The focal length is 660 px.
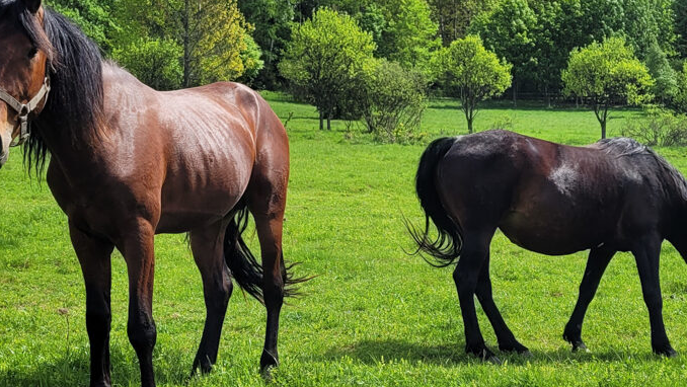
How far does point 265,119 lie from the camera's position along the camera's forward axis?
20.4 ft

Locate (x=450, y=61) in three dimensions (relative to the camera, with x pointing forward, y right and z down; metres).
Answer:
(41.91, 6.99, -8.62)

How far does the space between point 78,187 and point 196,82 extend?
3729 cm

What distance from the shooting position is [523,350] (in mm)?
6809

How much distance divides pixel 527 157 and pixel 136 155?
4.10 metres

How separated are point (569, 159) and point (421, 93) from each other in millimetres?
30856

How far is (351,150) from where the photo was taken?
96.5 ft

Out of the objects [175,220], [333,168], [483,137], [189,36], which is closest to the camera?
[175,220]

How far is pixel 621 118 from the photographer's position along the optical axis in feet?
161

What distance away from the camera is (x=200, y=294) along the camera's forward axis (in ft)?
33.1

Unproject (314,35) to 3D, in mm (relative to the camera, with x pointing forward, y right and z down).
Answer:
(40592, -1717, -9760)

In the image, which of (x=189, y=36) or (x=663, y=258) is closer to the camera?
(x=663, y=258)

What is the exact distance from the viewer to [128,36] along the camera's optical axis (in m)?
42.3

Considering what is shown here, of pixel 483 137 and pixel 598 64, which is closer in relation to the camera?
pixel 483 137

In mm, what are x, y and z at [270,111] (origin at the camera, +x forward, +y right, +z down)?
(6266, -679, -774)

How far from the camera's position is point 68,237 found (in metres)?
13.0

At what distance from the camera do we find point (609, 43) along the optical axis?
4261cm

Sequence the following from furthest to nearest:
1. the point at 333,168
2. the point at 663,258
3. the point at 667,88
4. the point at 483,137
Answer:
the point at 667,88, the point at 333,168, the point at 663,258, the point at 483,137

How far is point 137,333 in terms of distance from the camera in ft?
14.1

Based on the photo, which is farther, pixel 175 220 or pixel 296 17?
pixel 296 17

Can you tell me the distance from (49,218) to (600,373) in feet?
38.9

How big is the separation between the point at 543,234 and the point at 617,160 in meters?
1.24

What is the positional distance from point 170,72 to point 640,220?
34.9m
